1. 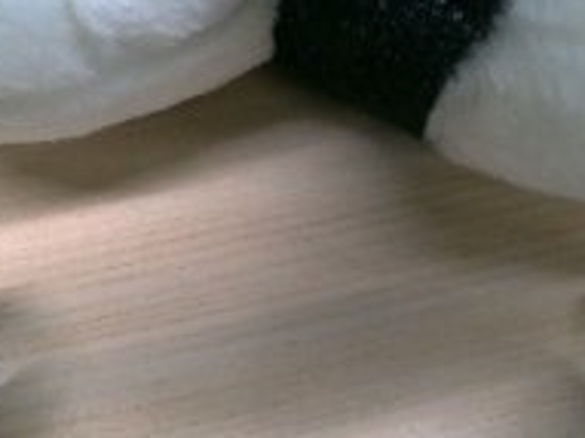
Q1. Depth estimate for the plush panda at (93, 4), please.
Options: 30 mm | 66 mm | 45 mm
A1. 66 mm

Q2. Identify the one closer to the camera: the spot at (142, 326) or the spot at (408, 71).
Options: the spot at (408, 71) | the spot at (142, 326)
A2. the spot at (408, 71)

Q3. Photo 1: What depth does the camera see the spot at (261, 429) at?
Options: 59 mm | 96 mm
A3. 96 mm

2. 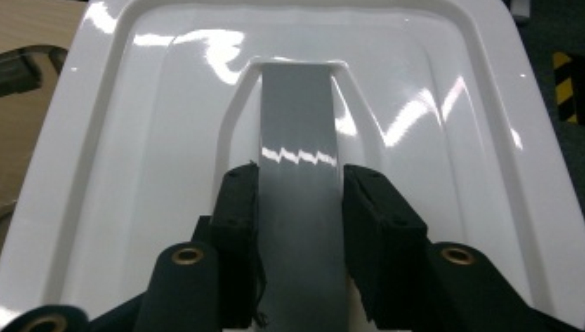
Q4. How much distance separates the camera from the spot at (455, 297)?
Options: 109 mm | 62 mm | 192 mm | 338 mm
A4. 62 mm

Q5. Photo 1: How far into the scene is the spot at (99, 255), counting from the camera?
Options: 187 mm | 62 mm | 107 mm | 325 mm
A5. 107 mm

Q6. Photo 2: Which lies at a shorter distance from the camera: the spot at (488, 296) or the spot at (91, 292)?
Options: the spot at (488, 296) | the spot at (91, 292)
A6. the spot at (488, 296)

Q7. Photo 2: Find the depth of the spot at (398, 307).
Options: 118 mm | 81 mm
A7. 81 mm

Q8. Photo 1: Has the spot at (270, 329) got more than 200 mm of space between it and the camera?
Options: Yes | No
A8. No

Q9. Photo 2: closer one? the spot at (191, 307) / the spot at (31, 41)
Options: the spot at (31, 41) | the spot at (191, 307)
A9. the spot at (191, 307)

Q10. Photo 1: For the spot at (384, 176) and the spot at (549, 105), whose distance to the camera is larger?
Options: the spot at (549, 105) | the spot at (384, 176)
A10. the spot at (384, 176)

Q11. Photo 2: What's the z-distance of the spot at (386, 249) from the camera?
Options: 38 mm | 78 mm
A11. 78 mm

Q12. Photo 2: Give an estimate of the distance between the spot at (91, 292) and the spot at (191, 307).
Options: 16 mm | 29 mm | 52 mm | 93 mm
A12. 93 mm

